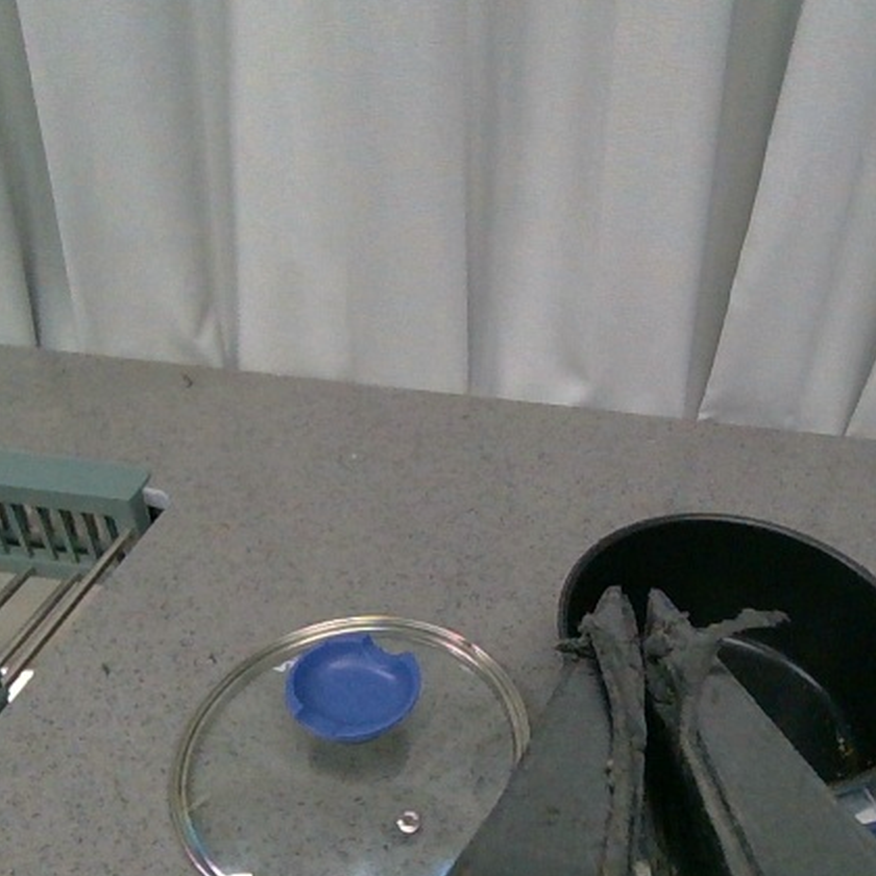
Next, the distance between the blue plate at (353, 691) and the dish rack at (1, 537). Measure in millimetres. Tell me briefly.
About 391 millimeters.
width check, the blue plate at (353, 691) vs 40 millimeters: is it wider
yes
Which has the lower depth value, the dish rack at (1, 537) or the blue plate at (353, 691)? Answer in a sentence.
The nearer one is the blue plate.
